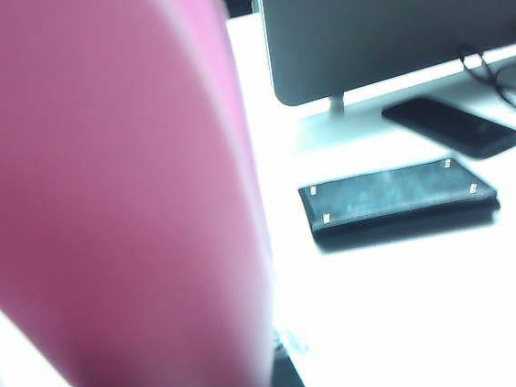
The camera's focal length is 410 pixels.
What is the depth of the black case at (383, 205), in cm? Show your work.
Real size ≈ 17.2 cm
Edges: (309, 220), (488, 185)
Size in pixels = √((488 − 309)² + (220 − 185)²) = 182 px
Distance from the camera = focal length × real size / size in pixels = 410 × 17.2 / 182 = 38.7 cm
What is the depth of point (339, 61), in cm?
61.3
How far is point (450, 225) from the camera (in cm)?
39.2
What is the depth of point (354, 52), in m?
0.615
